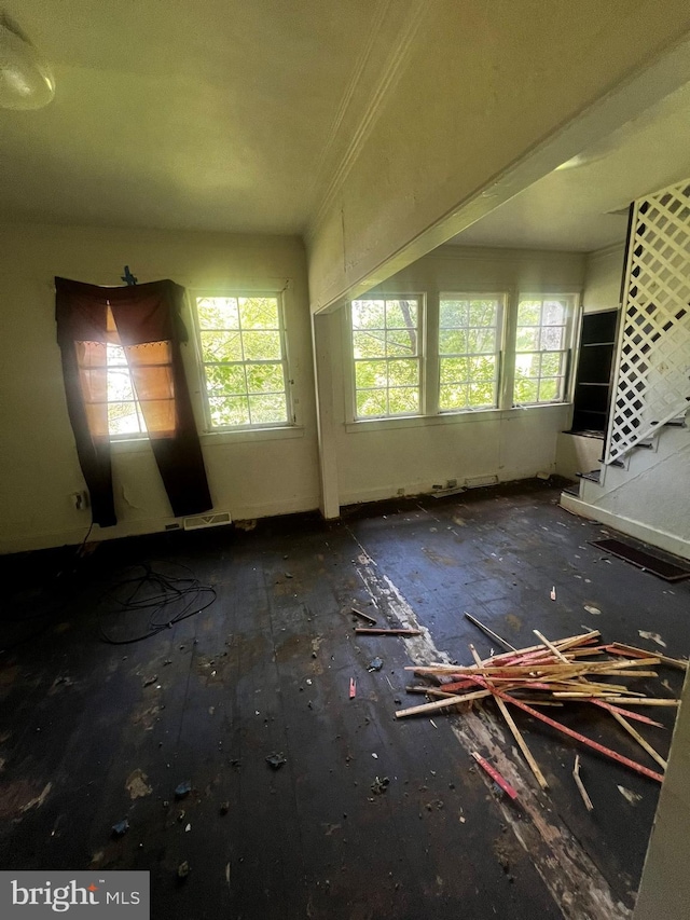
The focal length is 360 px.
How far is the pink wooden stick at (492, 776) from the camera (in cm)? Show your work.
Edge pixels: (472, 752), (518, 800)
Physical size ≈ 25.0 cm
Size in pixels = √((518 − 472)² + (800 − 752)²) = 66 px
Depth = focal length × physical size ÷ size in pixels = 360 × 25.0 ÷ 66 = 136.4 cm
